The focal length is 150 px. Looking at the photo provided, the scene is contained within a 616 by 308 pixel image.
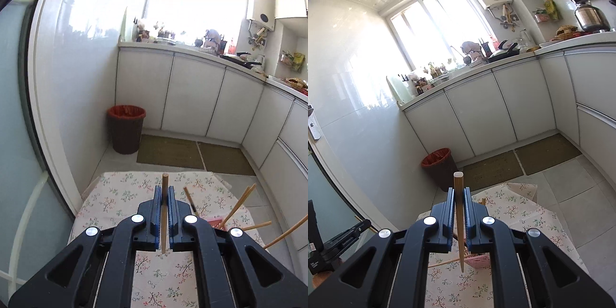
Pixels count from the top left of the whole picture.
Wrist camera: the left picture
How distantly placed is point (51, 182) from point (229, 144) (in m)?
1.409

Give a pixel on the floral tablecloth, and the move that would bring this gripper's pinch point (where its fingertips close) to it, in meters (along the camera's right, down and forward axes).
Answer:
(118, 201), offset (-0.131, 0.120, 0.326)

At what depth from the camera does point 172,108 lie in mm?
1106

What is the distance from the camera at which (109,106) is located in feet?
3.214

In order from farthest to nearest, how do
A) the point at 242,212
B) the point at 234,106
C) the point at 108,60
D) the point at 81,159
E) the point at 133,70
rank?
the point at 234,106
the point at 133,70
the point at 108,60
the point at 81,159
the point at 242,212

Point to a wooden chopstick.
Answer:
[164, 213]

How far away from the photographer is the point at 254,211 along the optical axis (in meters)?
0.730

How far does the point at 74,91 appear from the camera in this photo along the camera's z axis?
0.500 m

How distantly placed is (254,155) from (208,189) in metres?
0.828

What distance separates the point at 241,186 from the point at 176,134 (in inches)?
27.40

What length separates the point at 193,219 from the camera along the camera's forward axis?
0.078 metres

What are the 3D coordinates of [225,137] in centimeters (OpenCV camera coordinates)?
(66.2, -15.5, 123.9)

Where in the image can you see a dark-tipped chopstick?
[189, 198]

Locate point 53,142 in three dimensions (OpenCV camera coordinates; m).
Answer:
(-0.231, -0.028, 0.277)

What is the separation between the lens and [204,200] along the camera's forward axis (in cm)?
48.9

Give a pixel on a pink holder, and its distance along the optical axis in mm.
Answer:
[215, 222], 326 mm

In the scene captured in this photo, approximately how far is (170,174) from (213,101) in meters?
0.803

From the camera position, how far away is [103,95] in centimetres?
84.5

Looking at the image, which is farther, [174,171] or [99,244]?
[174,171]

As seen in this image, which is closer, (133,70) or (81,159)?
(81,159)

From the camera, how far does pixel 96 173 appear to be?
35.03 inches
